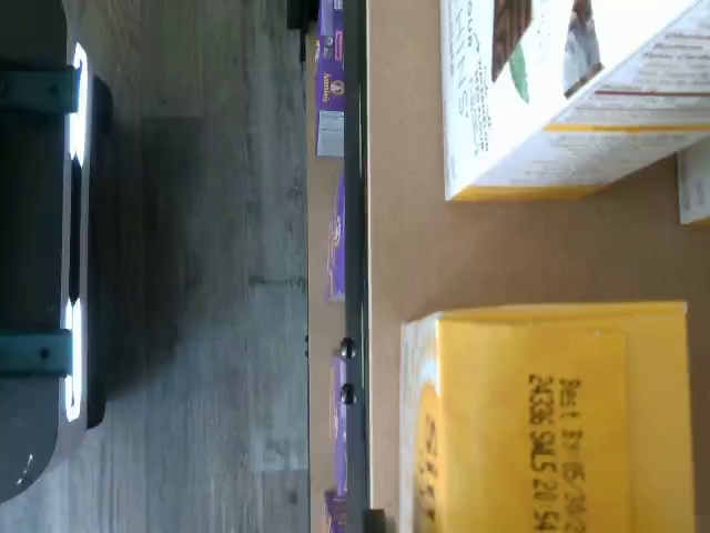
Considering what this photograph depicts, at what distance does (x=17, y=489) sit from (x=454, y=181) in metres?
0.548

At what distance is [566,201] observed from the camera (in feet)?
0.870

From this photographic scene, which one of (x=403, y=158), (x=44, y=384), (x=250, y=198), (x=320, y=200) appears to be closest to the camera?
(x=403, y=158)

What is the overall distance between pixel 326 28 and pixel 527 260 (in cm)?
55.2

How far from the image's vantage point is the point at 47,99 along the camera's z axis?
61.4 centimetres

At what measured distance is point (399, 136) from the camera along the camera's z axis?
0.855 ft

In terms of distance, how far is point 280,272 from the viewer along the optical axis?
39.00 inches

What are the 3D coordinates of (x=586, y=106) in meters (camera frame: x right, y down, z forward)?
(0.049, -0.038, 0.150)

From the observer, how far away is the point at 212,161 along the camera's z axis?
3.259 ft

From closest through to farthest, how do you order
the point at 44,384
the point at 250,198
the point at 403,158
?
the point at 403,158 → the point at 44,384 → the point at 250,198

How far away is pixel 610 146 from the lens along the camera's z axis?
18.3 cm

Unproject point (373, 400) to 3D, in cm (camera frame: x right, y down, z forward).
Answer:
(0.3, 4.6, 25.2)

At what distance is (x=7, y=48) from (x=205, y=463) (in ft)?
1.930

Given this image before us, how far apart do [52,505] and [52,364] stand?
17.15 inches

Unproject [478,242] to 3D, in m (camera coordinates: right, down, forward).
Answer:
(0.044, -0.014, 0.260)

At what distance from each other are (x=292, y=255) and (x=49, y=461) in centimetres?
46.7

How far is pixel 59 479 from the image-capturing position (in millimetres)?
931

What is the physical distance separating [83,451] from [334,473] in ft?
1.160

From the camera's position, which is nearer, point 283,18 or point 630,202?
point 630,202

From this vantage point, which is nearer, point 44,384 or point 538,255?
point 538,255

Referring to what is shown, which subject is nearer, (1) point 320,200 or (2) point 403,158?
(2) point 403,158

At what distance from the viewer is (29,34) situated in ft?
2.088

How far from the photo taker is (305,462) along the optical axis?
3.189ft
